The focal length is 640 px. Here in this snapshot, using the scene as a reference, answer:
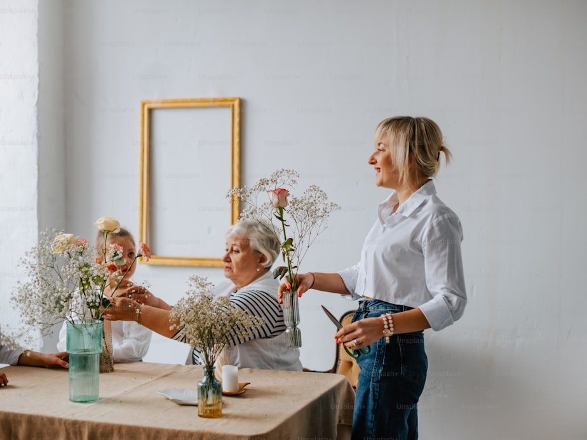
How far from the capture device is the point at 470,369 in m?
3.45

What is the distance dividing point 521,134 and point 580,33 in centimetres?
59

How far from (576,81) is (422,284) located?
1.79 meters

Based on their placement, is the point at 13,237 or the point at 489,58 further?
the point at 13,237

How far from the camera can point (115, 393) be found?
2.15 meters

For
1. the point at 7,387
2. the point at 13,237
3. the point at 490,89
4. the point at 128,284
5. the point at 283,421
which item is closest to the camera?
the point at 283,421

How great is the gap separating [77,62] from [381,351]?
3066 mm

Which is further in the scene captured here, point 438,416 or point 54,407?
point 438,416

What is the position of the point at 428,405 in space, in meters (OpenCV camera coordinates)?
(0.74, 1.02, 3.52)

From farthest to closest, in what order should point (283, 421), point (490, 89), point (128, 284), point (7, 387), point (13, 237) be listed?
point (13, 237) → point (490, 89) → point (128, 284) → point (7, 387) → point (283, 421)

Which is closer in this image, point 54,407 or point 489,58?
point 54,407

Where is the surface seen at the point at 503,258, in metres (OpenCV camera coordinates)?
(1.12, 0.20, 3.41)

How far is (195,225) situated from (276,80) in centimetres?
100

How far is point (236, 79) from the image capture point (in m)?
3.86

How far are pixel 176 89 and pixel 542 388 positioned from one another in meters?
2.71

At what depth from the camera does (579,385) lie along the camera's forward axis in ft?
10.8

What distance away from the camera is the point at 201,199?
3.94 meters

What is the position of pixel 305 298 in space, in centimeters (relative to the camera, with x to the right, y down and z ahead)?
(7, 46, 376)

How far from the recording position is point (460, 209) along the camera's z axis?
11.4 feet

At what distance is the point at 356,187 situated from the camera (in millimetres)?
3644

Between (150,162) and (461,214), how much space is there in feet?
6.33

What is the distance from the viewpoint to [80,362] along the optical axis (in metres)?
2.04

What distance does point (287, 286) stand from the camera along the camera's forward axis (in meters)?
2.25
